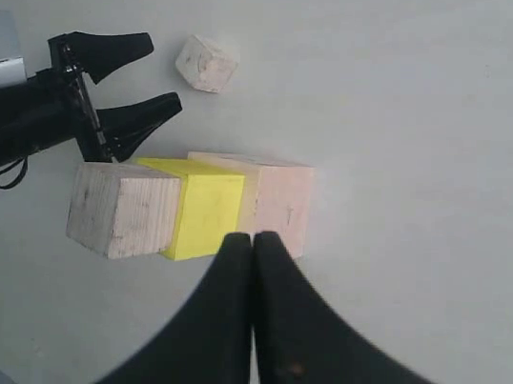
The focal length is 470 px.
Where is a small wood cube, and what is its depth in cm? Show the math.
Pixel: (124, 207)
Edges: (71, 203), (175, 220)
Apparent size = sqrt((175 - 71)^2 + (220 - 203)^2) = 105 px
Real size ≈ 7.1 cm
Distance = focal length * real size / apparent size = 470 * 7.1 / 105 = 31.8 cm
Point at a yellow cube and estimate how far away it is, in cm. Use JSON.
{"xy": [211, 193], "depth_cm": 35.0}
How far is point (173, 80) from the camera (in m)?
0.551
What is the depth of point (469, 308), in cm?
34.0
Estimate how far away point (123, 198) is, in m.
0.295
